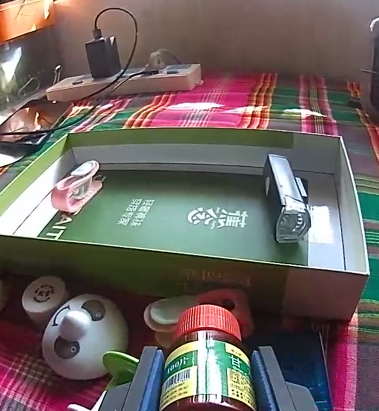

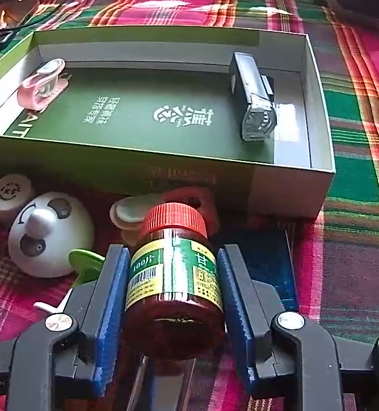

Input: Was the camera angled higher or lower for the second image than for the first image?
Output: lower
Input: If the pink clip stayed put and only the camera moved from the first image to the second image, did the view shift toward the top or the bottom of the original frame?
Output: the bottom
